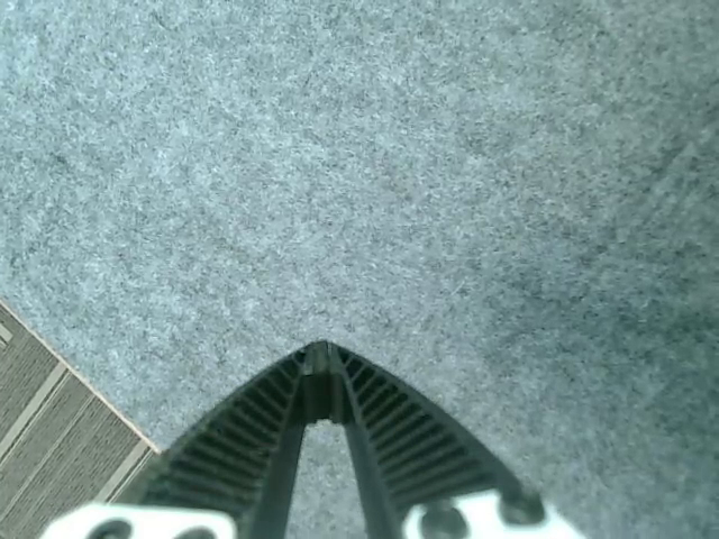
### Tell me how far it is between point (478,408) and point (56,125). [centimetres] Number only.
23.6

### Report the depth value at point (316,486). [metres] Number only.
0.229

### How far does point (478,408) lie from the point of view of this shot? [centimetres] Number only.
21.3

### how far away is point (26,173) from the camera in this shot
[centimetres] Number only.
25.0

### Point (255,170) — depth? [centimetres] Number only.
22.8

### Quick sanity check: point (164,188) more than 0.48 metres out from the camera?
no

